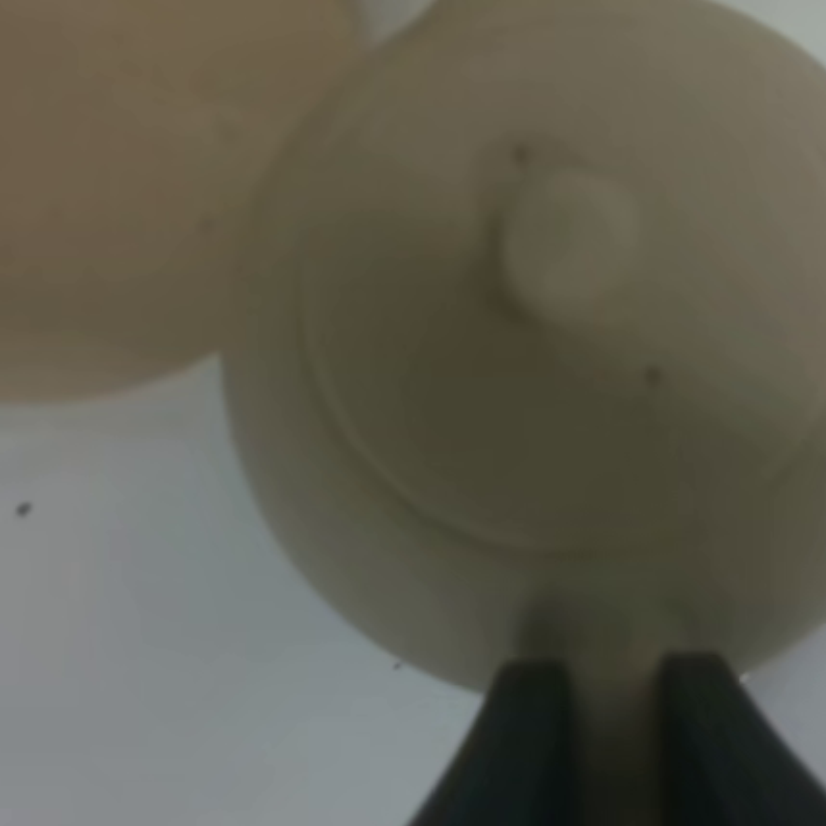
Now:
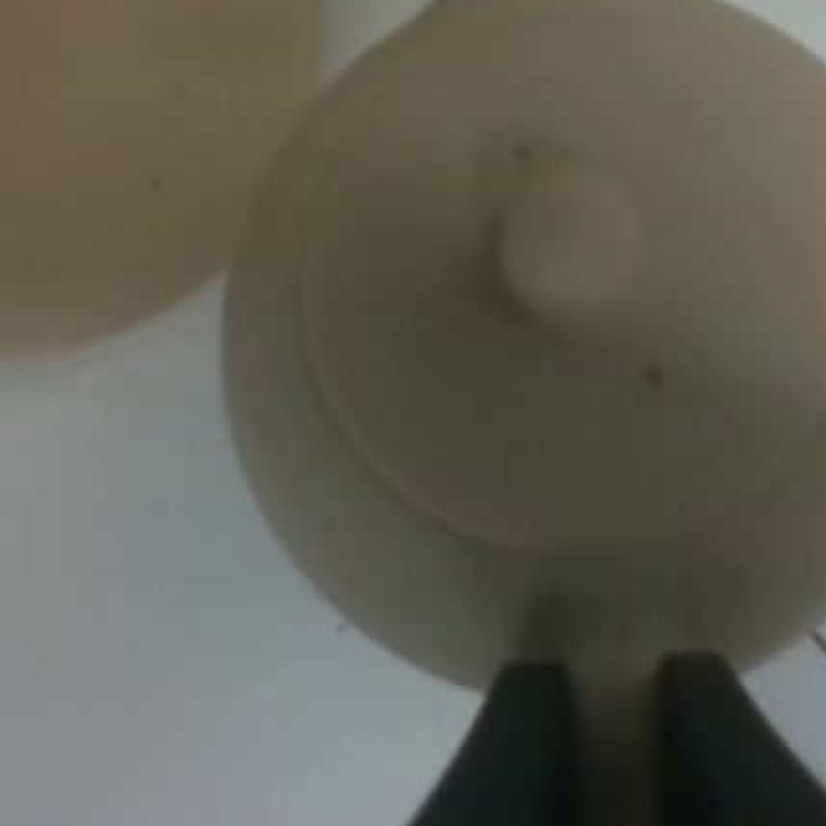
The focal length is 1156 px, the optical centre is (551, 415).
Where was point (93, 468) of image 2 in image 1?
[148, 510]
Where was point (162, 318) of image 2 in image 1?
[214, 359]
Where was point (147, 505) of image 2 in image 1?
[202, 545]
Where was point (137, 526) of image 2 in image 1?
[193, 566]
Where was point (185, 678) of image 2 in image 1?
[243, 719]
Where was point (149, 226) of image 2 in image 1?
[199, 267]
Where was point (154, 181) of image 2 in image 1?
[203, 224]
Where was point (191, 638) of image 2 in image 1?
[248, 678]
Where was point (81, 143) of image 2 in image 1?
[131, 188]
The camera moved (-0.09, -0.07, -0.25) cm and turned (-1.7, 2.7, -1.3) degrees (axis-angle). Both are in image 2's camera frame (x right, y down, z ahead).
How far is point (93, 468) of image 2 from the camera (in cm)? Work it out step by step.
Same point in image 1: (148, 510)
Lens distortion: small
Corrected for the turn = (148, 510) rotated by (1.7, -2.7, 1.3) degrees = (85, 467)
Shift in x = 85 - 93 = -8 px, too small to triangulate
Depth by eye: about 26.9 cm
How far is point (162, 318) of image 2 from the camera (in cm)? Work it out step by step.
Same point in image 1: (214, 359)
Lens distortion: small
Corrected for the turn = (214, 359) rotated by (1.7, -2.7, 1.3) degrees = (155, 315)
Shift in x = 155 - 162 = -7 px, too small to triangulate
Depth by eye: about 25.0 cm
